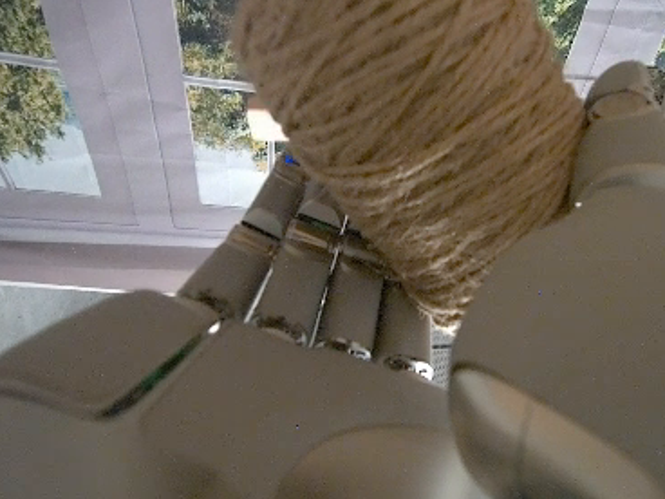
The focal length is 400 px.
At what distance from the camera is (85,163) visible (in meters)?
0.699

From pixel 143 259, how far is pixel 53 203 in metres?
0.155

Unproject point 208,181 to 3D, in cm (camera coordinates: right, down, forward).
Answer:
(-20.0, -10.5, 71.6)

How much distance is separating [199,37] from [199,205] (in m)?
0.259

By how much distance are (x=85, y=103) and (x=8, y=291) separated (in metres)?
0.623

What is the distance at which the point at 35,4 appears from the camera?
1.845 ft

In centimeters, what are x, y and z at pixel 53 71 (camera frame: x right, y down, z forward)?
(-36.8, -22.2, 61.2)

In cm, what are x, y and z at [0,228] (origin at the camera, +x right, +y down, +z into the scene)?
(-54.9, -3.2, 77.7)

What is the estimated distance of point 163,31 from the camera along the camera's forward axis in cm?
57.8

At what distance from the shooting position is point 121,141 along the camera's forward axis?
26.57 inches

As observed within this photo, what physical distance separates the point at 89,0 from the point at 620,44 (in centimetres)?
75.5

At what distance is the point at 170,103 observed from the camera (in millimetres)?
638

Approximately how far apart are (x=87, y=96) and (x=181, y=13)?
0.606ft

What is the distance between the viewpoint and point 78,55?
1.961ft

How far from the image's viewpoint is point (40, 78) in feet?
2.026

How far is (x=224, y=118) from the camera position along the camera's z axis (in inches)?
25.62

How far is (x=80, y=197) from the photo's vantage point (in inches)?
29.07
